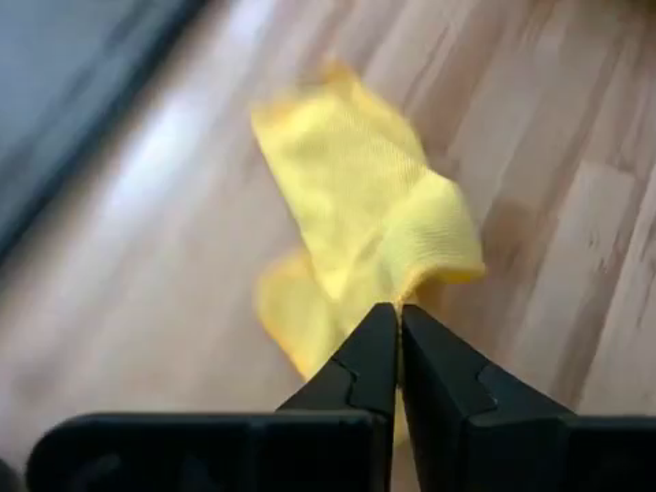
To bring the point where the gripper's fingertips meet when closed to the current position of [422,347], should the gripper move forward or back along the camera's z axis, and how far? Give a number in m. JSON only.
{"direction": "back", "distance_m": 0.030}

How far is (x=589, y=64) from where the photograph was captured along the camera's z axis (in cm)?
32.2

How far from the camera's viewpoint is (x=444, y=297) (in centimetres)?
28.1

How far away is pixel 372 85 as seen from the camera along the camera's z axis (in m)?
0.363

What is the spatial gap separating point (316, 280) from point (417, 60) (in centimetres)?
20.5

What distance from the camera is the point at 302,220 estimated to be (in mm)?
316

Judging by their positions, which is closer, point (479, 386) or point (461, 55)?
point (479, 386)

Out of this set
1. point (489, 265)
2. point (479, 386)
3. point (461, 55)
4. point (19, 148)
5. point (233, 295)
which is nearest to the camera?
point (479, 386)

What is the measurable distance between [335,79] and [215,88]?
0.111m

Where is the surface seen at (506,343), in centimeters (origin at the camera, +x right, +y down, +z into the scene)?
(10.9, 6.0, 26.1)

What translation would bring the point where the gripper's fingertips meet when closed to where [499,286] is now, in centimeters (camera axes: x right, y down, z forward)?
(9.1, 0.6, 16.8)

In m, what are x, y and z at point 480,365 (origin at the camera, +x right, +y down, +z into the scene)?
(0.025, 0.020, 0.070)

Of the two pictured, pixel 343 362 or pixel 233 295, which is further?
pixel 233 295

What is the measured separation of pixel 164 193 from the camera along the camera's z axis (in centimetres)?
36.8

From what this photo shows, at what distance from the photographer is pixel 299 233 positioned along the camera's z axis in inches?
12.76

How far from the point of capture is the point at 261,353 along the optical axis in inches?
11.68

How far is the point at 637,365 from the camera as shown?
0.239 meters

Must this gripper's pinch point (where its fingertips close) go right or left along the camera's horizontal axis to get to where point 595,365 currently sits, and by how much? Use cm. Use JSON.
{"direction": "right", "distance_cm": 13.7}

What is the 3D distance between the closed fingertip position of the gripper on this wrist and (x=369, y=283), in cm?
16.4

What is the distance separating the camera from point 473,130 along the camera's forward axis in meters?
0.324

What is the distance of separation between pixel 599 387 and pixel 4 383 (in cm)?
39.8

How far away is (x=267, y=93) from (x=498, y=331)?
26.9 centimetres

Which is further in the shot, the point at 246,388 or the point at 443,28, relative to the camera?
the point at 443,28

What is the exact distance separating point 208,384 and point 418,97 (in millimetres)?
262

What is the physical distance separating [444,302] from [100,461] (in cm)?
26.3

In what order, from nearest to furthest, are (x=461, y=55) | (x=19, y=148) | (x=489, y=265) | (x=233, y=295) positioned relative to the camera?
(x=489, y=265) < (x=233, y=295) < (x=461, y=55) < (x=19, y=148)

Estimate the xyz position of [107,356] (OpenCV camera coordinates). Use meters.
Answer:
(-0.155, 0.078, 0.323)
